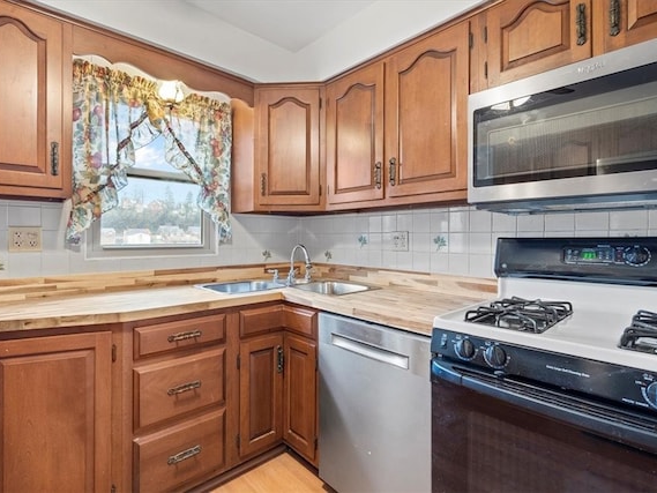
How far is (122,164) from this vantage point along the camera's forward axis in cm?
184

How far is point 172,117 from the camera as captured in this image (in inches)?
80.2

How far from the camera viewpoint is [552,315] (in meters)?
1.11

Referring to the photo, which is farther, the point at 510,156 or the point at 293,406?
the point at 293,406

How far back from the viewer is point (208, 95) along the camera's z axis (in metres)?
2.14

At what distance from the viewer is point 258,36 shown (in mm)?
2163

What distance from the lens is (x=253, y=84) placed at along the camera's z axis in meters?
2.16

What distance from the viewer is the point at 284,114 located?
84.3 inches

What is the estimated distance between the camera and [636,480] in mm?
759

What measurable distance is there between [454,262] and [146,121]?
5.95 ft

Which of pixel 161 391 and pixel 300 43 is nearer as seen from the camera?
pixel 161 391

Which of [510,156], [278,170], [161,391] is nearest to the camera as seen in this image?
[510,156]

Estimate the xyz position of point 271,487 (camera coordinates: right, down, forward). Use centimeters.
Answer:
(-26, 112, 165)

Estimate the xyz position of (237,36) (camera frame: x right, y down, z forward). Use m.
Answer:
(-0.53, -1.23, 2.08)

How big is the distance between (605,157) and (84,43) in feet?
6.85

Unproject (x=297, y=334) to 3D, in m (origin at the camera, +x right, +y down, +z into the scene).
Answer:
(-0.15, 0.44, 1.75)

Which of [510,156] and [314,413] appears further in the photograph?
[314,413]

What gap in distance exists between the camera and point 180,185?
2240 millimetres

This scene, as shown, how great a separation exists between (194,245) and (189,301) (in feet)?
2.58

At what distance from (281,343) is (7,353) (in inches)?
41.2

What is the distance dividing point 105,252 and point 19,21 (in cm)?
104

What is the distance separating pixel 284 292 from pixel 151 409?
0.74 metres

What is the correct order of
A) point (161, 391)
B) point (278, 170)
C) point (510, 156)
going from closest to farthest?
point (510, 156) < point (161, 391) < point (278, 170)
